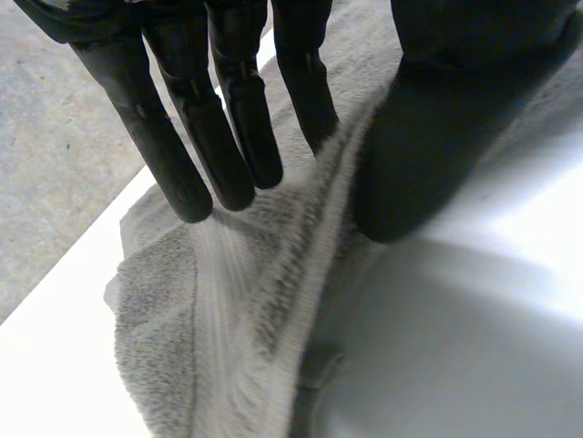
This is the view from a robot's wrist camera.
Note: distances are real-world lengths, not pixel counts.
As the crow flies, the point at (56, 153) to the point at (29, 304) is 8.7 inches.
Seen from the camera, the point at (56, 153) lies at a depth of 20.8 inches.
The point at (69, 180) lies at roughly 21.4 inches from the camera.
